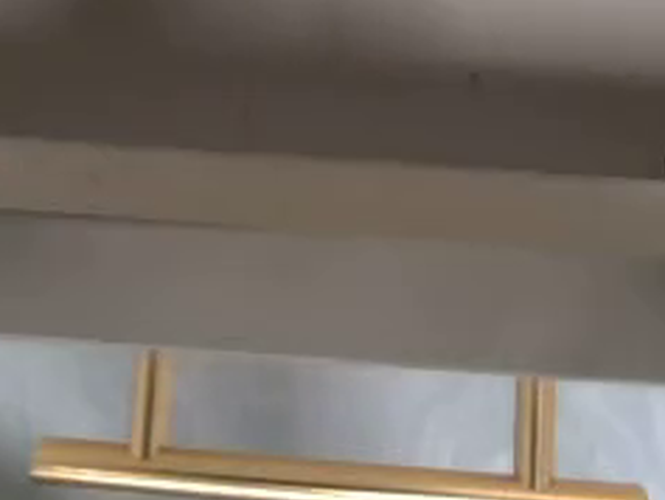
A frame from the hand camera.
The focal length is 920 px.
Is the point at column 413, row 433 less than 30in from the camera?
Yep
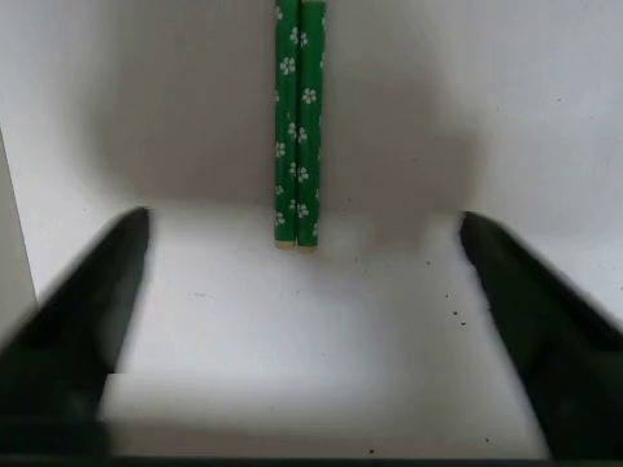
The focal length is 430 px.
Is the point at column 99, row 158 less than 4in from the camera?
Nope
